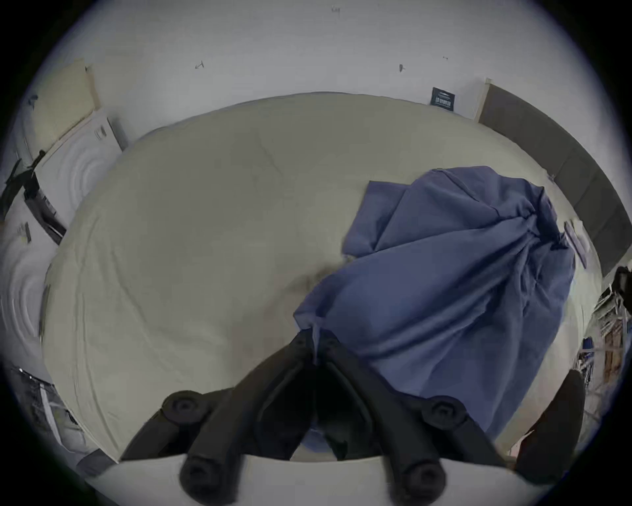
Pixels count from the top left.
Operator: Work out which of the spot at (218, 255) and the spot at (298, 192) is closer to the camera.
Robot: spot at (218, 255)
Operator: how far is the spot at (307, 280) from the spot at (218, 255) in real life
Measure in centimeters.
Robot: 8.9
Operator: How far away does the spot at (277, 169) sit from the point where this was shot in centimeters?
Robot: 23.5
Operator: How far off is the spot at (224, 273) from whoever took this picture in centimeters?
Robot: 15.4
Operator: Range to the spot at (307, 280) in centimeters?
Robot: 15.0
